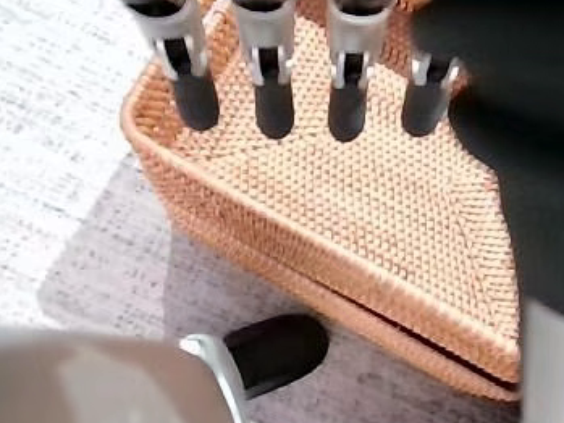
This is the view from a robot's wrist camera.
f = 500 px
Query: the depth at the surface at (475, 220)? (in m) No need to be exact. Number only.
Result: 0.45
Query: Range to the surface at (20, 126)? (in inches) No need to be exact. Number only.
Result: 24
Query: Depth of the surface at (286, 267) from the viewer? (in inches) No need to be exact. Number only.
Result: 18
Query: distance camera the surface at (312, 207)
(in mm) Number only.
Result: 459
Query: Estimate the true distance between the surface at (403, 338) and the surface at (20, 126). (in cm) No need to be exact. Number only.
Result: 47
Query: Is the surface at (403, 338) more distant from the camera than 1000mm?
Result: no
